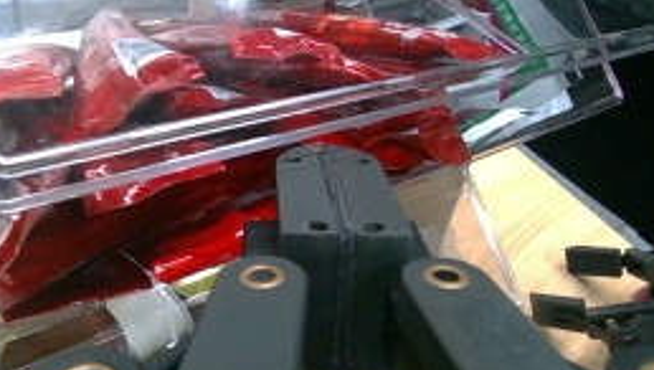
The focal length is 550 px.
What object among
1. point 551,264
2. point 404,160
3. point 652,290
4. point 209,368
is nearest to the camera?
point 209,368

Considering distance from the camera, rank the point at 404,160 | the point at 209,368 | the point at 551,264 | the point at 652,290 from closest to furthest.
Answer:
1. the point at 209,368
2. the point at 404,160
3. the point at 652,290
4. the point at 551,264

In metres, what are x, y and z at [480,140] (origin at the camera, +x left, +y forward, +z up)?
(-0.056, 0.206, 0.016)

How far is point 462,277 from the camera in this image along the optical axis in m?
0.080

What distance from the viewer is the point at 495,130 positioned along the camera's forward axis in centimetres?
21.3

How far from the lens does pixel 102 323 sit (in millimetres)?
223

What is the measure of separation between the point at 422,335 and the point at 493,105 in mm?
172

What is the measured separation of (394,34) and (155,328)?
6.27 inches

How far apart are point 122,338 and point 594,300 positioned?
394mm

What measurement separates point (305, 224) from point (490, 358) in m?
0.038

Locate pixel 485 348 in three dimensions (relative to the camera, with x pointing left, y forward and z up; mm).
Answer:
(-18, 64, -19)

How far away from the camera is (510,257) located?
0.474 m

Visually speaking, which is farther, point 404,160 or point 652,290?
point 652,290

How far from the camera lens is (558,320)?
411 mm

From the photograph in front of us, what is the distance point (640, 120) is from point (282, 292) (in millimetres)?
1274

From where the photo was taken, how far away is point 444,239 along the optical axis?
0.338 m

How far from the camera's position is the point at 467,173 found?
1.062ft

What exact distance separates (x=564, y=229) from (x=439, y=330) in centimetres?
50.4

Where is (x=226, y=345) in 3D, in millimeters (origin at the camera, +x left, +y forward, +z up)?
(12, 62, -19)

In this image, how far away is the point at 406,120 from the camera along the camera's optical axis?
158 mm

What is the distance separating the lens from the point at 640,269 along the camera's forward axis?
445mm

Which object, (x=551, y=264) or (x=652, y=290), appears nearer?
(x=652, y=290)
